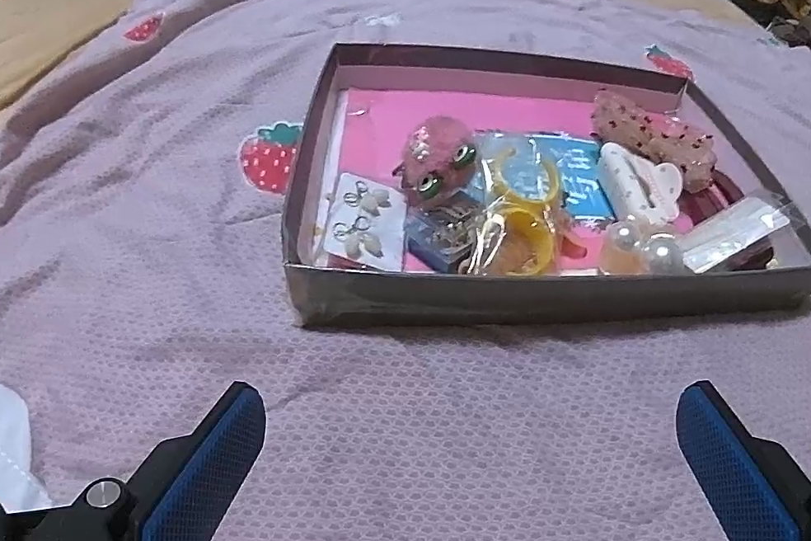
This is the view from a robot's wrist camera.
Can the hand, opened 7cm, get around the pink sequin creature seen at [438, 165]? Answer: Yes
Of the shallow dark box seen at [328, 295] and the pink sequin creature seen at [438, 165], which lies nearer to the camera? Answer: Going with the shallow dark box.
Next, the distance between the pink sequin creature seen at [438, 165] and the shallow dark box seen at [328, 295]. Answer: About 83mm, straight-line.
